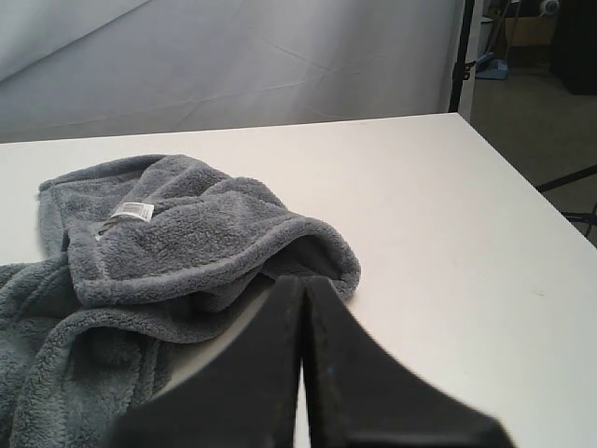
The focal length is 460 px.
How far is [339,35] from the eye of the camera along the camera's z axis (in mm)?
1063

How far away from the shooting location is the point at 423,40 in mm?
1094

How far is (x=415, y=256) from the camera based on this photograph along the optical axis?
423mm

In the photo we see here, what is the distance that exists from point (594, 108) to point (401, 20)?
7.347 feet

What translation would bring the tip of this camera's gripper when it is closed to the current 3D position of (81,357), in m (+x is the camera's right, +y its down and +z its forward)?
(-0.132, 0.058, 0.159)

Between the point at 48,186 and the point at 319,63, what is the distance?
0.72 meters

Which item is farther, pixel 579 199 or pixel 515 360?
pixel 579 199

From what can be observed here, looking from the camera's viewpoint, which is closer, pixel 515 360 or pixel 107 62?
pixel 515 360

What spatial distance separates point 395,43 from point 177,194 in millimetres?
812

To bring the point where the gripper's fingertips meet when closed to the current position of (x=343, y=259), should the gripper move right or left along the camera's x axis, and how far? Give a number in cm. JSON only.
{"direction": "right", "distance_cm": 3.5}

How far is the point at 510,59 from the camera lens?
346.8 centimetres

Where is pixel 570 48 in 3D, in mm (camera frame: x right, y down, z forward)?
(1810, -1045, 3082)

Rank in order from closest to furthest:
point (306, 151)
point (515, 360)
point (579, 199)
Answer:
point (515, 360) < point (306, 151) < point (579, 199)

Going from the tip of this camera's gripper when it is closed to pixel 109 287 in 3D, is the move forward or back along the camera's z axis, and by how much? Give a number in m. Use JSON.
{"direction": "forward", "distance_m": 0.148}

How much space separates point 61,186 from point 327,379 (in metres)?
0.54

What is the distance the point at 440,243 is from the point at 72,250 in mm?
314

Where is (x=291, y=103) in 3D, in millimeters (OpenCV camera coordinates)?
(-16, -251, 1127)

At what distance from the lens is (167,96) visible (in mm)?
1086

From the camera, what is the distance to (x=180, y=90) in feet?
3.55

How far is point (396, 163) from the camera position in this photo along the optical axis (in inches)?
22.73

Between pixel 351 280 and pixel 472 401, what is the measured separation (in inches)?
4.79

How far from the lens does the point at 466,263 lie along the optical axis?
41.2cm

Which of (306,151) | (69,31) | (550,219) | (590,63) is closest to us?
(550,219)

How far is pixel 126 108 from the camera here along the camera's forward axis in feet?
3.57

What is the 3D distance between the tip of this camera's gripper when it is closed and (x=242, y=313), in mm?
257

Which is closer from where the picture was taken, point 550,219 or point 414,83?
point 550,219

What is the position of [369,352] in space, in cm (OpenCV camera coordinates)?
(1.2, 2.5, 7.9)
